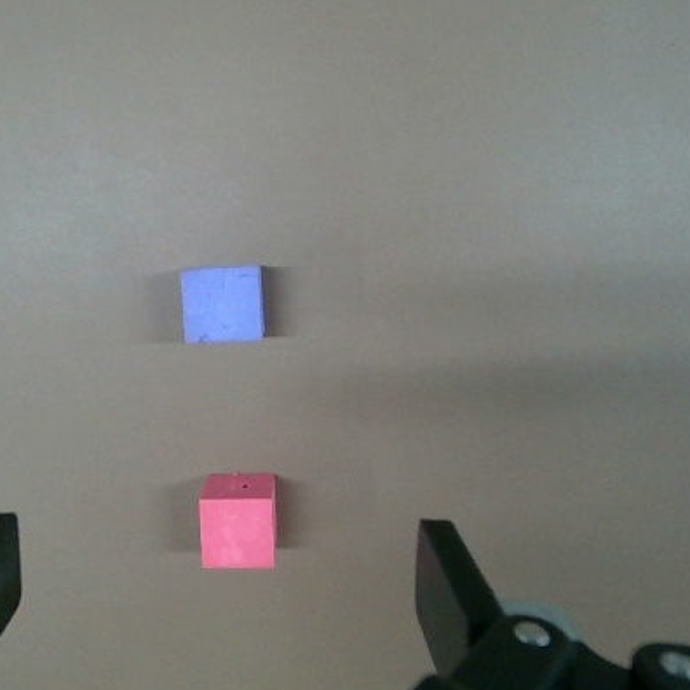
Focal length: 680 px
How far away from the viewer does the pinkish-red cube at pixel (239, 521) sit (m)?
Around 0.547 m.
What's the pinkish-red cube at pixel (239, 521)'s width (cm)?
Around 6.4 cm.
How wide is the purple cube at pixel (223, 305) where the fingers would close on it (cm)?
Around 6.6 cm.
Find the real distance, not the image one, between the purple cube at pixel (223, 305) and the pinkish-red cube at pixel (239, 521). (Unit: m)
Around 0.176 m.
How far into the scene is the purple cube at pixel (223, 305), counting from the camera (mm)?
Around 530 mm.
